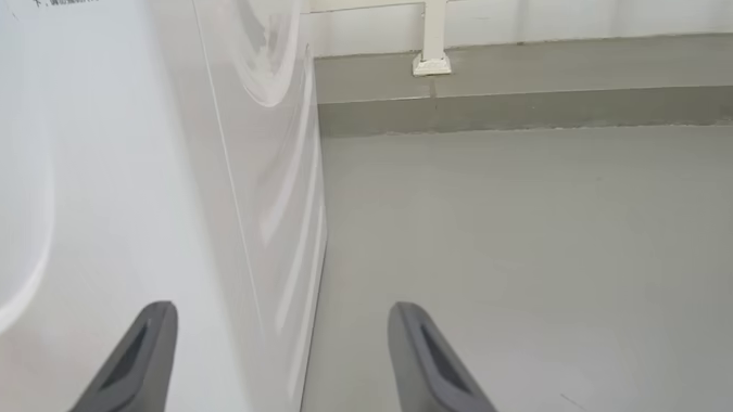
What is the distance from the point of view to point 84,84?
0.743 feet

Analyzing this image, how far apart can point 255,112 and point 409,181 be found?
0.627m

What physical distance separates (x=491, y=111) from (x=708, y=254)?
45.4cm

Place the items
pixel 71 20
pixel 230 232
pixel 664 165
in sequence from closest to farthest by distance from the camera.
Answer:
pixel 71 20
pixel 230 232
pixel 664 165

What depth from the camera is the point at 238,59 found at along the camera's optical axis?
1.094ft

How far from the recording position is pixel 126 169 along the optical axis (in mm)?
250

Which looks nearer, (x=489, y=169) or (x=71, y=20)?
(x=71, y=20)

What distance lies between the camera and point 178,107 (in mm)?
240

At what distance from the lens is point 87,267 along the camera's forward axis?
28.5 cm

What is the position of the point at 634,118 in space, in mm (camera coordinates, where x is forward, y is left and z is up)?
(1102, -479, 154)

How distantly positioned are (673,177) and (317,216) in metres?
0.610

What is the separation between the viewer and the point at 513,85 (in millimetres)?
1121

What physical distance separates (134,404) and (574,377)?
631 millimetres

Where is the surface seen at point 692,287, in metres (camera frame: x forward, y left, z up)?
(0.742, -0.404, -0.106)

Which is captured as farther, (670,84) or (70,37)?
(670,84)

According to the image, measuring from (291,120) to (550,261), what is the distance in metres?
0.449

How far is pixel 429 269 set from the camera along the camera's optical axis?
782 millimetres

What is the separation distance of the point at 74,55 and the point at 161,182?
0.068 m

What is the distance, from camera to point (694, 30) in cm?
129.4

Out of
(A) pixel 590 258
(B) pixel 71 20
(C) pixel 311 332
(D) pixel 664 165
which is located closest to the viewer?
(B) pixel 71 20

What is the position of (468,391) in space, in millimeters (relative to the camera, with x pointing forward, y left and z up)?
(88, -16, -30)

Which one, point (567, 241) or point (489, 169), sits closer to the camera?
point (567, 241)

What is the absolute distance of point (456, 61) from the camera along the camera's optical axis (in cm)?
125.8
